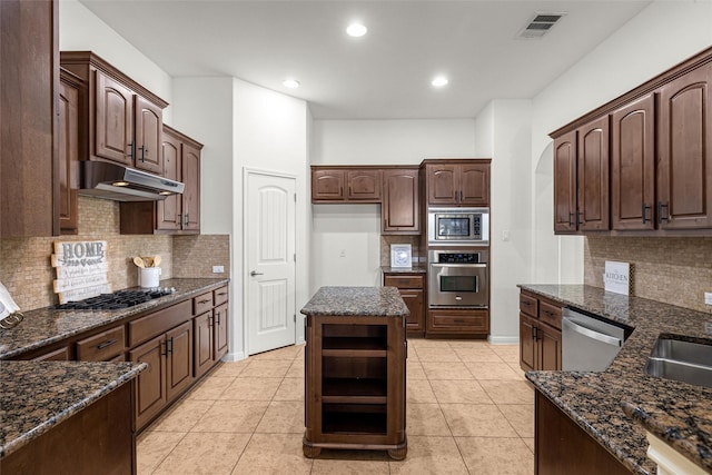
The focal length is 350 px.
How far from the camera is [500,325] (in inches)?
175

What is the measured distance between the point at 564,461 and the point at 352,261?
4142 millimetres

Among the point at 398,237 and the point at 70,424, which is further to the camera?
the point at 398,237

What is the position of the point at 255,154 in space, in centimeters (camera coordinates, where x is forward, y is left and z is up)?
(398, 116, 96)

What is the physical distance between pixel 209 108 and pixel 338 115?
185 cm

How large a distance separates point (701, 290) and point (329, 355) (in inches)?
95.7

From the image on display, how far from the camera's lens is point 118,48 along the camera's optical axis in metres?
3.08

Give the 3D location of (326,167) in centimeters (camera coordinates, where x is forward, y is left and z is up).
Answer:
(491, 42, 100)

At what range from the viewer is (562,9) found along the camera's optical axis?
2686 millimetres

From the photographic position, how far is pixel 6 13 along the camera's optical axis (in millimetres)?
1190

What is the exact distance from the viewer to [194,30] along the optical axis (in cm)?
298

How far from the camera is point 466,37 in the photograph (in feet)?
10.1

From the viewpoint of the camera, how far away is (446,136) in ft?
17.0

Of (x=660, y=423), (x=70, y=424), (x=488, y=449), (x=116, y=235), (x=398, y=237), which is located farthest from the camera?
(x=398, y=237)

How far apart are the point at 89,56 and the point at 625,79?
13.2 ft

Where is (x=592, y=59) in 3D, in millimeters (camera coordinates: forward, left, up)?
(3275, -2239, 1686)

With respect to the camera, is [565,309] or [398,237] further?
[398,237]

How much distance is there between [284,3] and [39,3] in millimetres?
1739

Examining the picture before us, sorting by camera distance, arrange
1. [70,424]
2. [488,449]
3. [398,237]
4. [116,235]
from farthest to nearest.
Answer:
[398,237], [116,235], [488,449], [70,424]

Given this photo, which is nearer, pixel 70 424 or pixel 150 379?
pixel 70 424

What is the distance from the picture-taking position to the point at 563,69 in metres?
3.65

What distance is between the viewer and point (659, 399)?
2.93ft

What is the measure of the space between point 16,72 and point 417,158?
456cm
